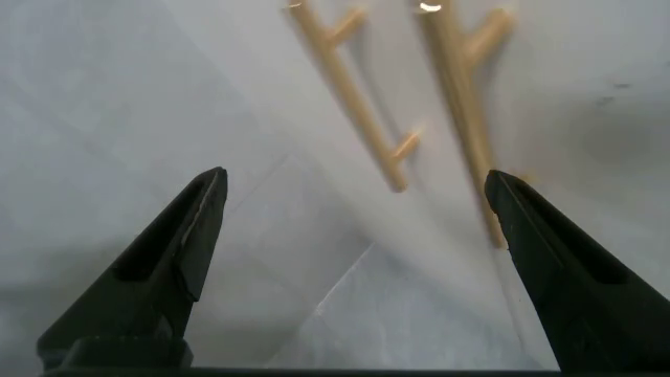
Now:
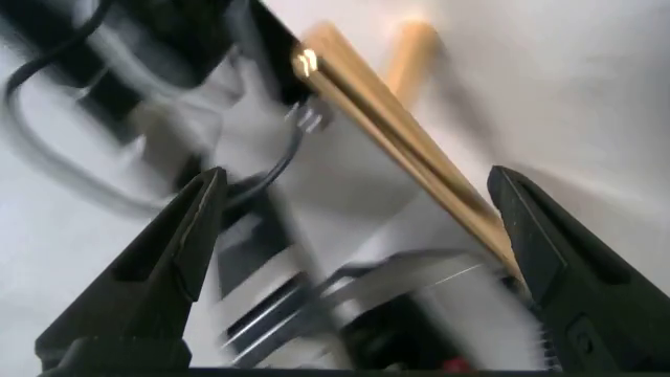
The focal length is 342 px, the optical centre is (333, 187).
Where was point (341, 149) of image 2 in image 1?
[220, 293]
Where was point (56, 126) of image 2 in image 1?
out of view
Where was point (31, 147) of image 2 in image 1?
out of view
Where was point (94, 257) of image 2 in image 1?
out of view
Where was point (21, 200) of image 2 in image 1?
out of view
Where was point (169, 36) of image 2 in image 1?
out of view
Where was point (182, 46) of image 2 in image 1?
out of view
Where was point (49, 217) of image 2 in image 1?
out of view
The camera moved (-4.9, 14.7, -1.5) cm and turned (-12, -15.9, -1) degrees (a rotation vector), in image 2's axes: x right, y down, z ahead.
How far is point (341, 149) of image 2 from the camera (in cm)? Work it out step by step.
Same point in image 1: (220, 293)
Lens distortion: small
Without the rotation = (220, 293) rotated by (12, 15.9, 1) degrees = (320, 214)
Disparity in y = 214 - 149 = 65 px
Pixels from centre = 214 - 187 = 27 px
Depth = (focal length * move down - pixels from centre * move ahead) / disparity = (342 * 14.7 - 27 * (-1.5)) / 65 = (5027.4 - (-40.5)) / 65 = 5067.9 / 65 = 78.0 cm
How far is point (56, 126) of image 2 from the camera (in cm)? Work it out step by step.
Same point in image 1: out of view, so can't triangulate
Depth by eye: about 53.3 cm
